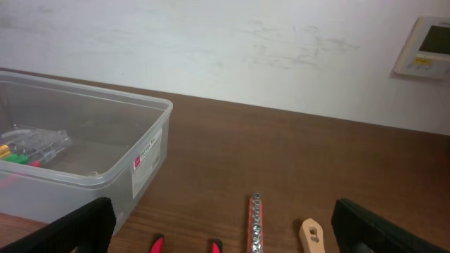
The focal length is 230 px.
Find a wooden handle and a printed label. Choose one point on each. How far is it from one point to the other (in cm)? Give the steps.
Wooden handle: at (311, 232), depth ≈ 28.2 cm
Printed label: at (145, 161), depth ≈ 27.9 cm
Offset in the image plane ≈ 22.3 cm
Depth offset = 28.2 - 27.9 = 0.3 cm
Straight-line distance = √(offset in the image plane² + depth offset²) = √(22.3² + 0.3²) = 22.3 cm
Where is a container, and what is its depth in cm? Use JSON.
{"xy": [110, 123], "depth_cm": 38.0}
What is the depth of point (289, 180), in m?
0.375
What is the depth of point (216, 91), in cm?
62.3
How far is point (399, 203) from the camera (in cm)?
35.7
